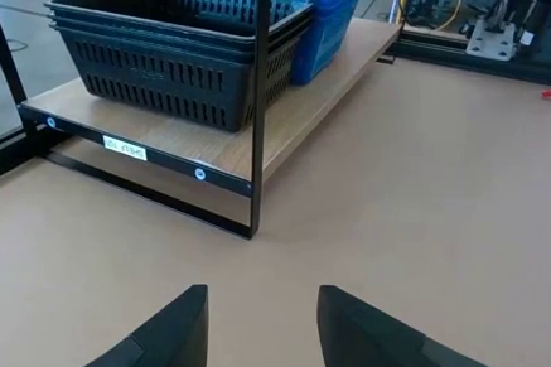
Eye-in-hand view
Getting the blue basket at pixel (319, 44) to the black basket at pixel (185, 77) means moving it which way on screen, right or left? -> left
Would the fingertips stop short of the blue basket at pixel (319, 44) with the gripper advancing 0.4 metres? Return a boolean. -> false
